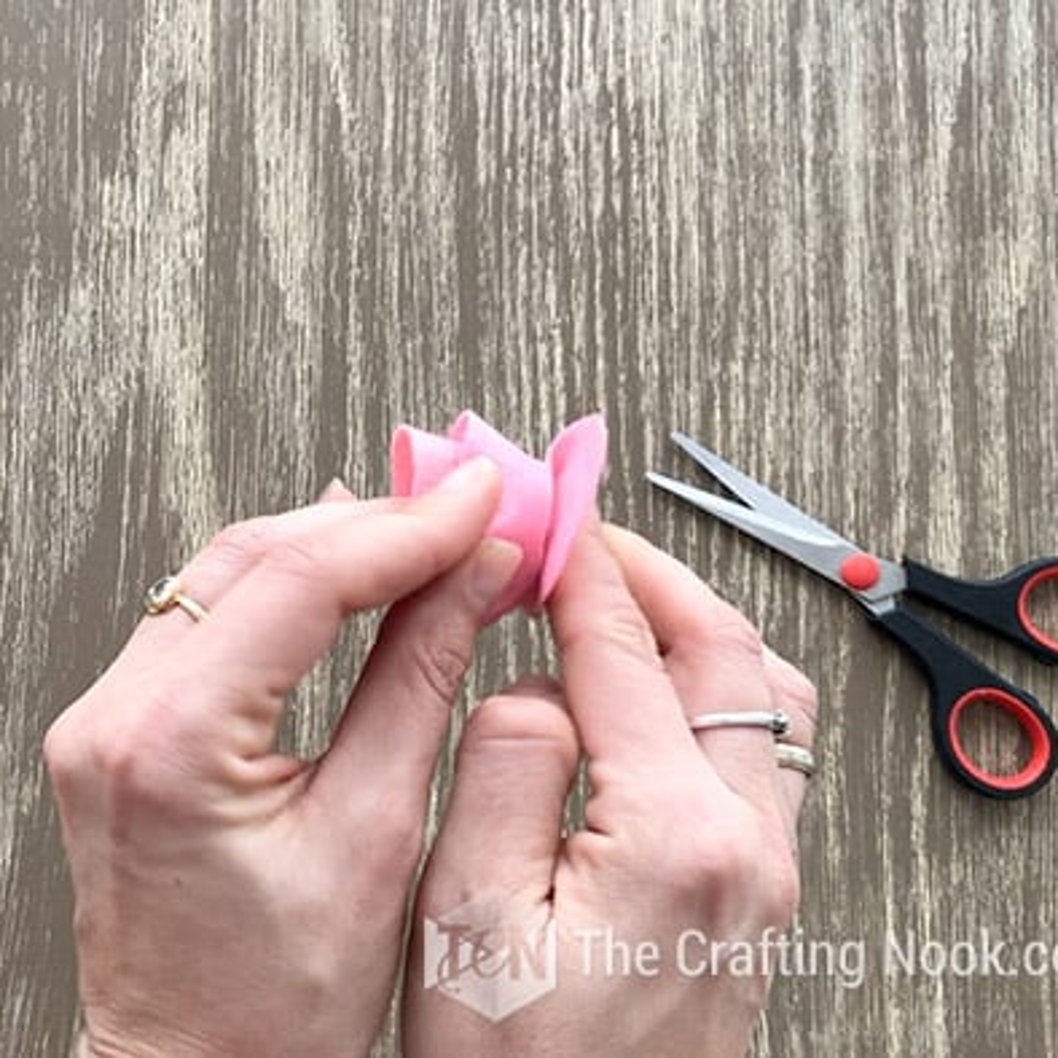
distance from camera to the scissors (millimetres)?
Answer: roughly 549 mm
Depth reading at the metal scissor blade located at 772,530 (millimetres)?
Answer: roughly 552 mm
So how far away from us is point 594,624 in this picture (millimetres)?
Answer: roughly 448 mm
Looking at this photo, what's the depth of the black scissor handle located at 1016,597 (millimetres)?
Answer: roughly 551 mm
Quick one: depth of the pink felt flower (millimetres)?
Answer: roughly 459 mm
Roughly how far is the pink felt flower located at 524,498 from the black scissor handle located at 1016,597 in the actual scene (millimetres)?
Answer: roughly 170 mm
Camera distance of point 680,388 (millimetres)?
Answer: roughly 564 mm
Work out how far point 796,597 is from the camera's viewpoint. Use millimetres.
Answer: roughly 557 mm
